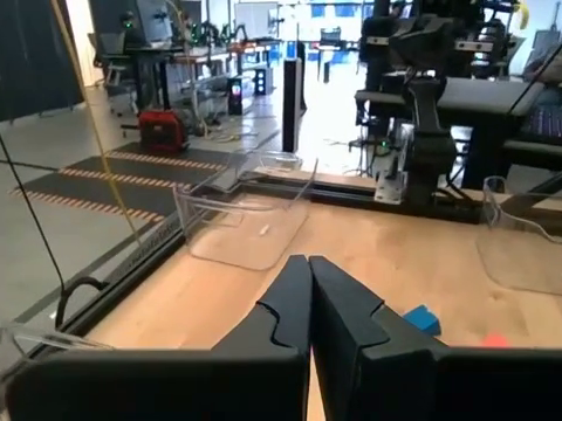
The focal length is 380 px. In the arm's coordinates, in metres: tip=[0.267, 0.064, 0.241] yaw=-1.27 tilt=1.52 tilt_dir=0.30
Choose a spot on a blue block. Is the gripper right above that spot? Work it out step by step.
Blue block: pixel (422, 316)
Spot straight below the gripper: below the image
Gap right in the image ≈ 0.163 m
Gap up in the image ≈ 0.263 m
Image right, in the arm's axes = (cos(yaw), sin(yaw)) = (cos(-1.27), sin(-1.27)) = (0.296, -0.955)
Image up, in the arm's axes = (-sin(yaw), cos(yaw)) = (0.955, 0.296)
Move = gap right × image right + gap up × image up = 0.163 × (0.296, -0.955) + 0.263 × (0.955, 0.296) = (0.299, -0.078) m
Target = tip + move = (0.267, 0.064) + (0.299, -0.078) = (0.566, -0.014) m
Distance to move = √(0.299² + (-0.078)²) = 0.309 m
Lined up (within 0.02 m)? 0.309 ≥ 0.02, so no
